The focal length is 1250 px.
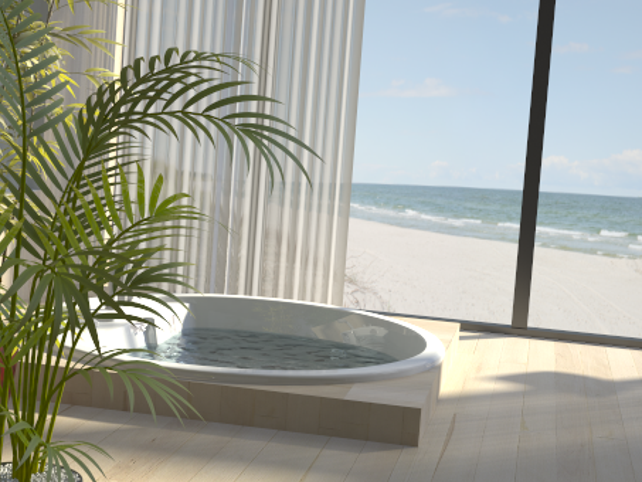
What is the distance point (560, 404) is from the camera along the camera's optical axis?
185 inches

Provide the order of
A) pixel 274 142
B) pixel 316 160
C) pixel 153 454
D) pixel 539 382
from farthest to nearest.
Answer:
pixel 316 160 → pixel 539 382 → pixel 153 454 → pixel 274 142

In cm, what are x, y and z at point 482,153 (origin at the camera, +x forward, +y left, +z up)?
(1614, -208, 113)

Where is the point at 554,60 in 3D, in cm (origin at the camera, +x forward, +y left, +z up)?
(1592, -298, 230)

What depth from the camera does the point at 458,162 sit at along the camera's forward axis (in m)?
16.2

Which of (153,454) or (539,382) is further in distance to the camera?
(539,382)

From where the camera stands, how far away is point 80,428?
390 cm

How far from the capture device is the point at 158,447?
3763 millimetres

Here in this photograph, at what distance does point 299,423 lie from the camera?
404 centimetres

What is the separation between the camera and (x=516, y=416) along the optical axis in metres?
4.47

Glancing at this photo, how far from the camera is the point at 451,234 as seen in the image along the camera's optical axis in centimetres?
1629

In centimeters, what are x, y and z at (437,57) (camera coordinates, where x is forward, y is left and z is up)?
(1604, -149, 236)

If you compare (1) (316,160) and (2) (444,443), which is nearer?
(2) (444,443)

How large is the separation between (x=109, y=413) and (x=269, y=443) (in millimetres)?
574

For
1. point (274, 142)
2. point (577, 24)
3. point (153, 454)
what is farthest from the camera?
point (577, 24)

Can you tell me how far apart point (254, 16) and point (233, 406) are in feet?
8.30

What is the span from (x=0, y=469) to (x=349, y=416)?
5.01 ft

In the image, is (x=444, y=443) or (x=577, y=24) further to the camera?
(x=577, y=24)

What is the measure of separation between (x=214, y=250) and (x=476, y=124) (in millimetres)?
10356

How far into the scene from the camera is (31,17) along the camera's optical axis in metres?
2.72

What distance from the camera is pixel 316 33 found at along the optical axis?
603cm

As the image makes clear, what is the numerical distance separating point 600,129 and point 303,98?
1056cm

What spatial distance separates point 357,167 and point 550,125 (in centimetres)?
252
